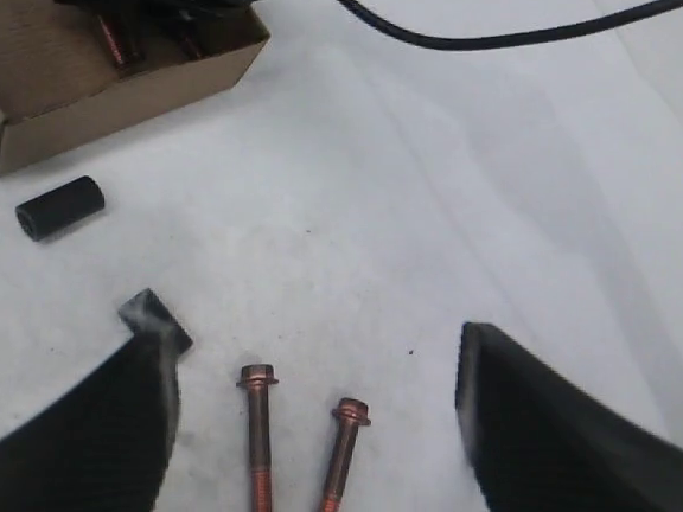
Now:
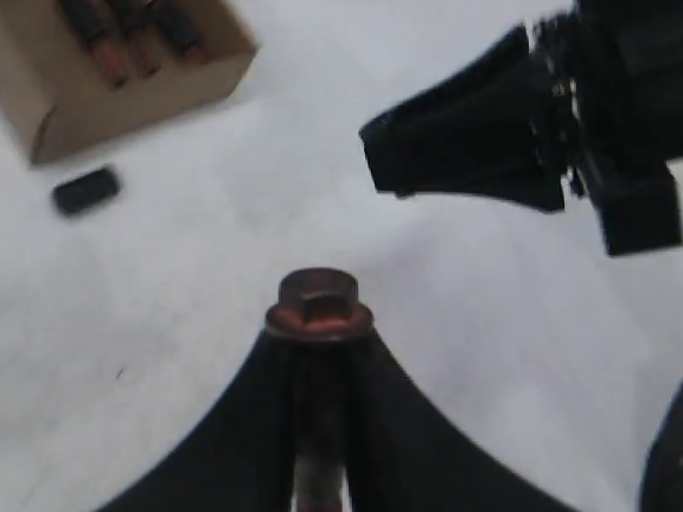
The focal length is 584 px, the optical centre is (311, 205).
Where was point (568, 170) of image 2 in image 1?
moved
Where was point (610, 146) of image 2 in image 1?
moved
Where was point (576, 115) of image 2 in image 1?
moved
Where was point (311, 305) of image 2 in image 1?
moved
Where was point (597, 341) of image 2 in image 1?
out of view
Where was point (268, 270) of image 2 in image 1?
[363, 233]
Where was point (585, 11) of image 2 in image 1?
moved
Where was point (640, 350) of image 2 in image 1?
out of view
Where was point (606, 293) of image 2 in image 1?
out of view
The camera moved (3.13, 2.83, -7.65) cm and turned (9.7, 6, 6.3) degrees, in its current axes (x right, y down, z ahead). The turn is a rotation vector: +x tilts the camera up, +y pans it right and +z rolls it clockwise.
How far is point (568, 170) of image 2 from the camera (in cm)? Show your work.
Match in image 1: it moved, so can't triangulate
Depth by eye ≈ 24.9 cm
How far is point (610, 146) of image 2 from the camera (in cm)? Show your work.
Match in image 1: it moved, so can't triangulate
Depth by eye ≈ 23.3 cm
